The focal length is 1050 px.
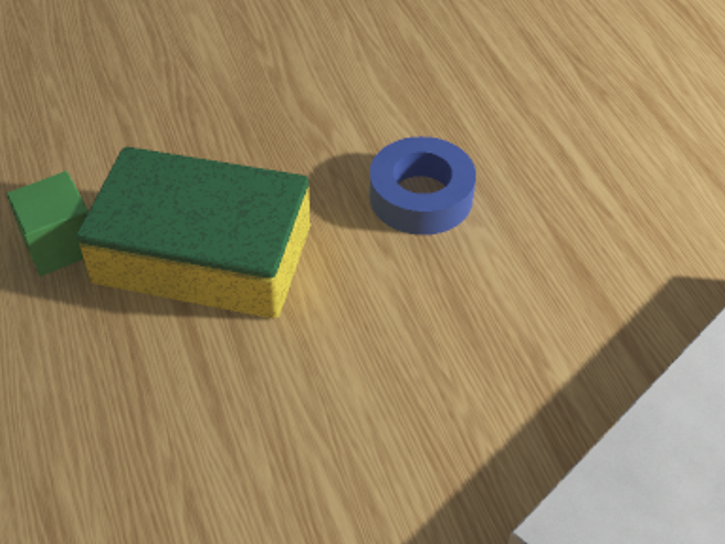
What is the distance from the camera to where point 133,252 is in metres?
0.516

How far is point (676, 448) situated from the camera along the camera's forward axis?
0.458 metres

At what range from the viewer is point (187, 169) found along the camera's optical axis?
1.796 ft

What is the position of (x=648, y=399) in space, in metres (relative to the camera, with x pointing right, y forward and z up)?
(0.124, 0.473, -0.055)

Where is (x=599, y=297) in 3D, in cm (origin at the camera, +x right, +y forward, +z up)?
(11.9, 54.6, -1.3)

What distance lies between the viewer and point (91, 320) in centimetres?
53.2

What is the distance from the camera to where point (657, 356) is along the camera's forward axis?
0.524m

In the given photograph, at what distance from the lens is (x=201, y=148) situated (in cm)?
61.4

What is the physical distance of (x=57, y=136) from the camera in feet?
2.033

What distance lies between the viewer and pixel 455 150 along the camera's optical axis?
58.7 cm

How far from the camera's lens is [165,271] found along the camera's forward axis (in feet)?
1.712
